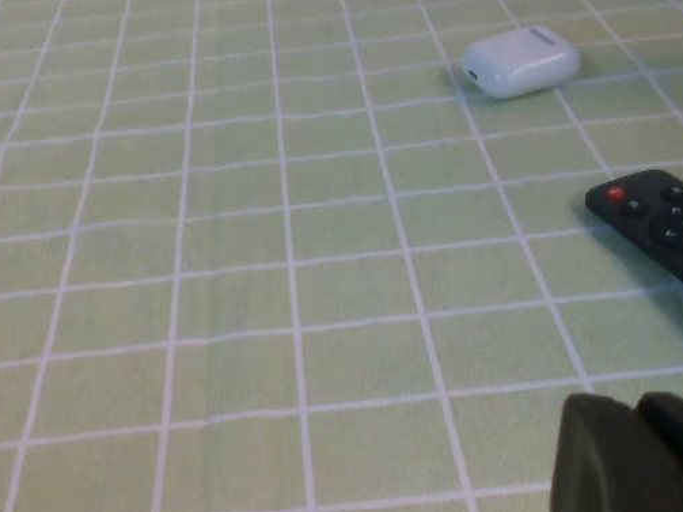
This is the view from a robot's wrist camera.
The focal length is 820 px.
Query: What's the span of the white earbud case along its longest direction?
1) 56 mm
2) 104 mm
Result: 1
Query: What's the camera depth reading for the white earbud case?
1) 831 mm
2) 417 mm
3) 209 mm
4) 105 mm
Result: 2
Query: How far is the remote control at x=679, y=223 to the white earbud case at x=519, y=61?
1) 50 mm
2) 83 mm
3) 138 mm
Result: 3
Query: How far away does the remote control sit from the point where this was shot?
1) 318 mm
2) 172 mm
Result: 1
